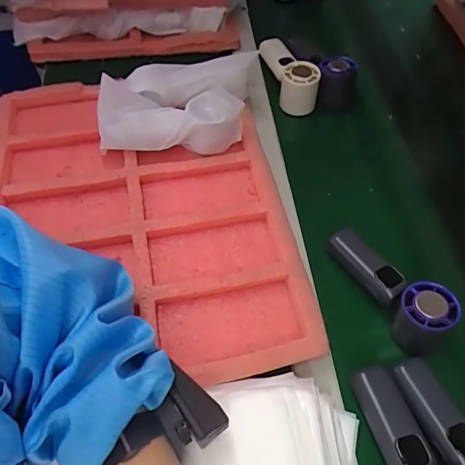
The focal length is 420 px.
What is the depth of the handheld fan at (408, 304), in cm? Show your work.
Opposite edges: (346, 228), (435, 350)
Actual span ≈ 16.0 cm
Span in the image = √((435 − 346)² + (350 − 228)²) = 151 px
Depth = focal length × actual span / span in the image = 420 × 16.0 / 151 = 44.5 cm
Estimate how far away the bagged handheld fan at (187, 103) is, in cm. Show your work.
Opposite edges: (97, 115), (247, 95)
Actual span ≈ 19.4 cm
Span in the image = √((247 − 97)² + (115 − 95)²) = 151 px
Depth = focal length × actual span / span in the image = 420 × 19.4 / 151 = 54.0 cm
